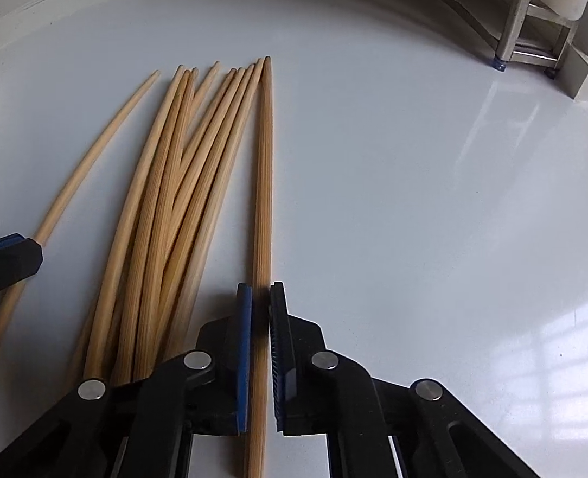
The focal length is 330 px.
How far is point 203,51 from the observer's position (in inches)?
8.33

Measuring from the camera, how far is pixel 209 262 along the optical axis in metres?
0.138

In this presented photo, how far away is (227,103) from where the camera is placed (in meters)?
0.177

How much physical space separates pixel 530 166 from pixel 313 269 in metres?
0.147

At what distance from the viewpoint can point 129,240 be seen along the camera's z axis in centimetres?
13.6

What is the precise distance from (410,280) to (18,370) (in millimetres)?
186

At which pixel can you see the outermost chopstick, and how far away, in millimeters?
(264,174), 153 millimeters

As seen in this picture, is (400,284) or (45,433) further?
(400,284)

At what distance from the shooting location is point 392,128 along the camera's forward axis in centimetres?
17.1

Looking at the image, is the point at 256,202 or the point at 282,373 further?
the point at 256,202

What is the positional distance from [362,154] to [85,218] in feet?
0.479

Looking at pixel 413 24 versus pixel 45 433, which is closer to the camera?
pixel 45 433

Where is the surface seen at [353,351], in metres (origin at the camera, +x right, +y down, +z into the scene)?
(0.023, 0.043, 0.121)

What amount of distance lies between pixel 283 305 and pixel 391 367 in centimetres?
5.1

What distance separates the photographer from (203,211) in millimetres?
144

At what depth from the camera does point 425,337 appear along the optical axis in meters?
0.122

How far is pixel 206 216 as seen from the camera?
0.462 ft

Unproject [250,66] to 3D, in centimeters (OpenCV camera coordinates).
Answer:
(-2.7, -11.3, 19.6)
